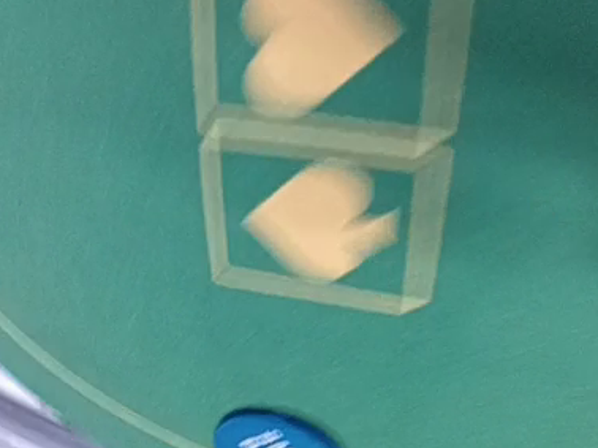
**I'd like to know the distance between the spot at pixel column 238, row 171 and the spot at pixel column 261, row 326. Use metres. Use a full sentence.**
The spot at pixel column 261, row 326 lies at a distance from the spot at pixel column 238, row 171 of about 0.049 metres.

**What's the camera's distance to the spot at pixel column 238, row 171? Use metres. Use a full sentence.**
The camera is separated from the spot at pixel column 238, row 171 by 0.133 metres.

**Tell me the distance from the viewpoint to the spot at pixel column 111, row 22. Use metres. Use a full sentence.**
From the viewpoint of this photo, the spot at pixel column 111, row 22 is 0.123 metres away.

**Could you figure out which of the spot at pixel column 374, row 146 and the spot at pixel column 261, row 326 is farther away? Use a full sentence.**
Ranking the spot at pixel column 374, row 146 and the spot at pixel column 261, row 326 by depth, the farther comes out as the spot at pixel column 261, row 326.

